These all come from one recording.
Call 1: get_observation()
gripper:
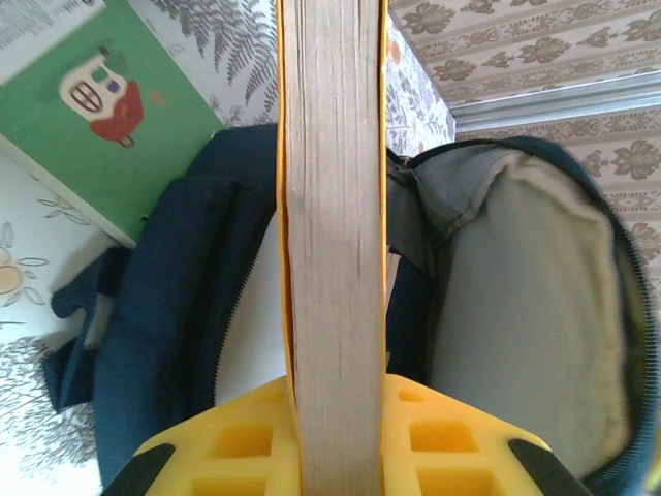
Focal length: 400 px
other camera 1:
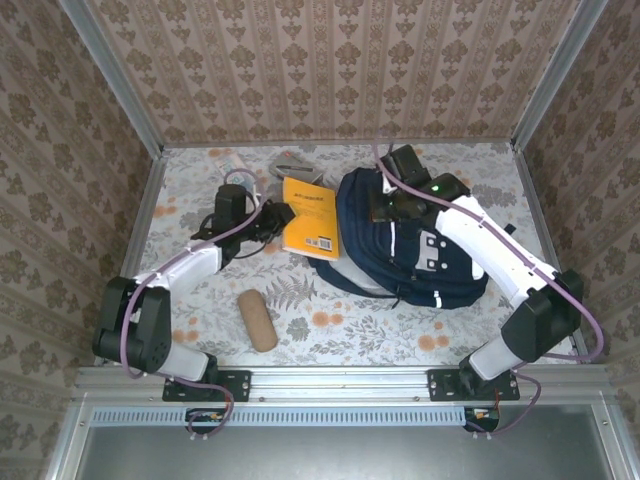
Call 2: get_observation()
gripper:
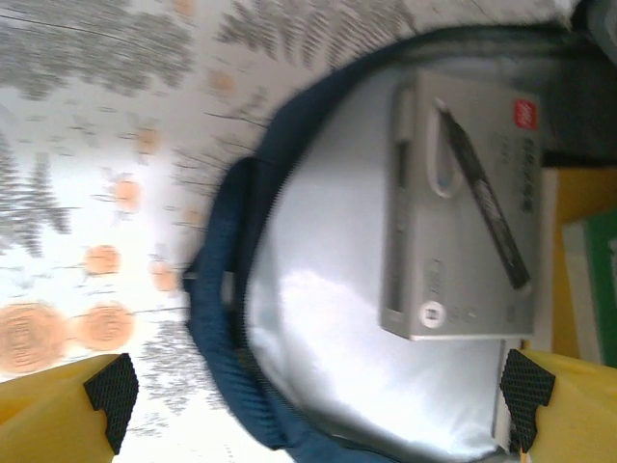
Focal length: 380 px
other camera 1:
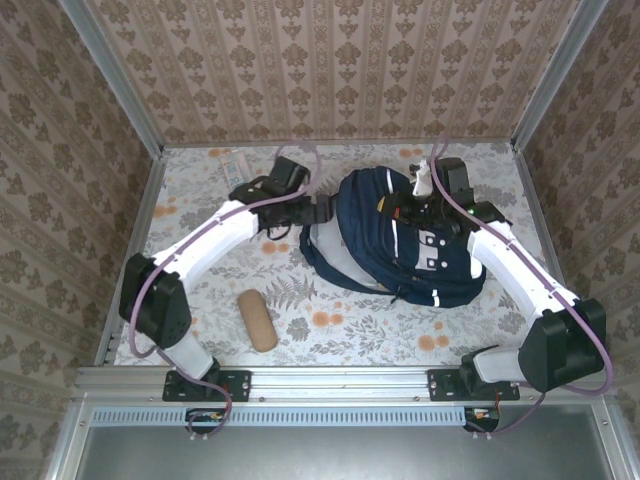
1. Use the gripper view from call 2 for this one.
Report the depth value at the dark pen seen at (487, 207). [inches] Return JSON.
{"answer_in": 8.5}
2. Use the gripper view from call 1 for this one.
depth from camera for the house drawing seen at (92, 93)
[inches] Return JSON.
{"answer_in": 7.5}
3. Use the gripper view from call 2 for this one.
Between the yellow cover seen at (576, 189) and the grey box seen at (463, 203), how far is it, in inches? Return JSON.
{"answer_in": 3.2}
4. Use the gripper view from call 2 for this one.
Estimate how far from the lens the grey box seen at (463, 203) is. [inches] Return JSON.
{"answer_in": 8.4}
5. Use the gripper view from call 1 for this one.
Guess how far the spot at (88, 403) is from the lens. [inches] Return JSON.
{"answer_in": 7.5}
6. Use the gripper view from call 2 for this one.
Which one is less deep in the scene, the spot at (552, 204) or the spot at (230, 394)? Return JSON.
{"answer": "spot at (230, 394)"}
